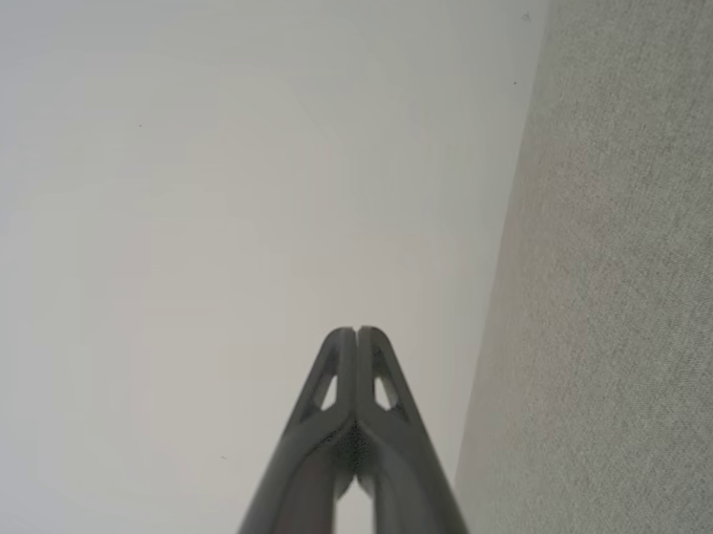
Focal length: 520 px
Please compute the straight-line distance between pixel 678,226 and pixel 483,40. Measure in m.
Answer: around 0.403 metres
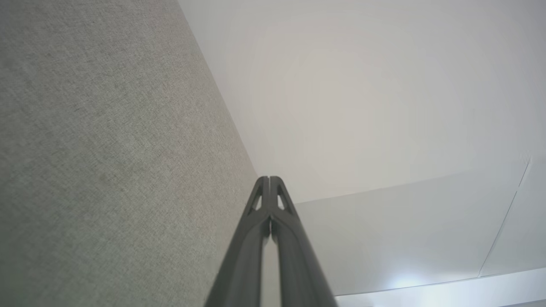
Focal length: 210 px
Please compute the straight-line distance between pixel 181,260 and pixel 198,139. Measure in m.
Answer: around 0.140 metres
